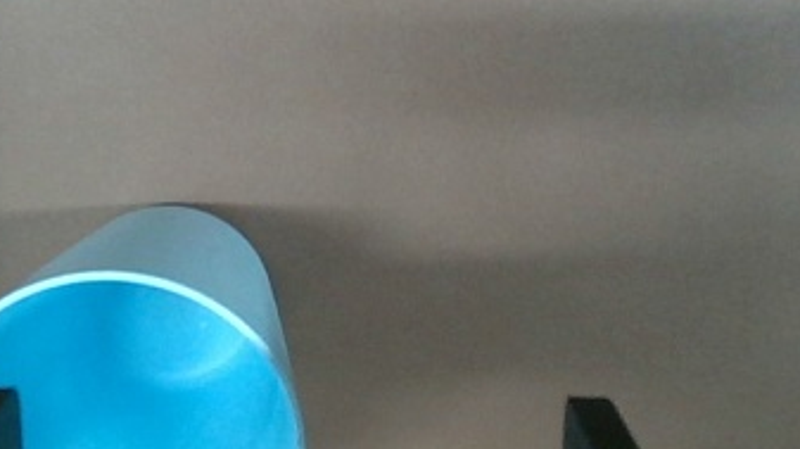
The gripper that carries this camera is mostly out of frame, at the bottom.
Query: Exercise: find the lateral displacement from the fingertips to the blue cup located at (141, 348). I need it in inches. Round it. Reply in plain English.
Result: The arm's lateral step to align the jaws with the blue cup located at (141, 348) is 2 inches left.
Query: Depth reading at the blue cup located at (141, 348), in inches? Round it. Reply in plain English.
Result: Measured from the camera, the blue cup located at (141, 348) is 11 inches away.
